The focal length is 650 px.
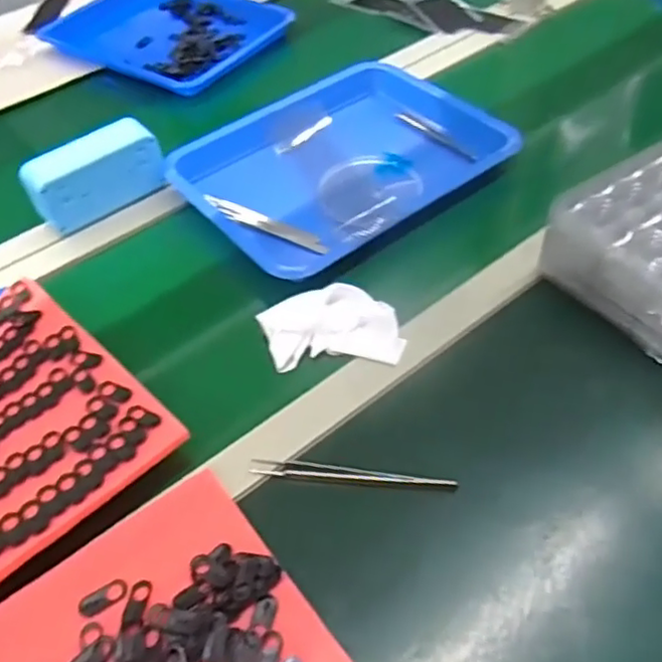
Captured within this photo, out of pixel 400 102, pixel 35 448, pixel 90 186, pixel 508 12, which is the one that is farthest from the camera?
pixel 508 12

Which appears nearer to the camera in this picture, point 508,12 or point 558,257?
point 558,257

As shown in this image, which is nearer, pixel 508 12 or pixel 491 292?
pixel 491 292

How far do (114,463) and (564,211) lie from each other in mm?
411

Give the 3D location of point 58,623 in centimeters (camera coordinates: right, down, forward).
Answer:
(-17.5, 18.8, 41.9)

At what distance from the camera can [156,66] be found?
964 millimetres

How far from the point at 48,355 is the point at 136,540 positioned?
189 mm

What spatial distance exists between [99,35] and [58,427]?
2.571ft

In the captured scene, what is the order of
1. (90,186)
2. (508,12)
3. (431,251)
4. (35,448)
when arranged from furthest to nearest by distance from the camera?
(431,251) → (508,12) → (90,186) → (35,448)

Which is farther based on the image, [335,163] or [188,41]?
[188,41]

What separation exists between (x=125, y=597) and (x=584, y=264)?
433mm

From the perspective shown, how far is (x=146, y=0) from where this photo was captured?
1077 millimetres

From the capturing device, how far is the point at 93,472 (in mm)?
456

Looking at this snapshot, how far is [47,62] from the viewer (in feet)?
3.252

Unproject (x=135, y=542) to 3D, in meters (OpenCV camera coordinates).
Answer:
(-0.136, 0.147, 0.452)

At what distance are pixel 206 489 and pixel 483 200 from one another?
93.9 cm

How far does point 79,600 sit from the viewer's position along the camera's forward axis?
1.399 feet

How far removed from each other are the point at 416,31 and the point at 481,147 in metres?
0.340

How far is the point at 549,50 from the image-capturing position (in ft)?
3.324

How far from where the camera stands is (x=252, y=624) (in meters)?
0.407

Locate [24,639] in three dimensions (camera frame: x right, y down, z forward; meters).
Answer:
(-0.195, 0.197, 0.415)

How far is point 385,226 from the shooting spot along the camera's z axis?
651 mm

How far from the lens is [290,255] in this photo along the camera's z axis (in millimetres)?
635
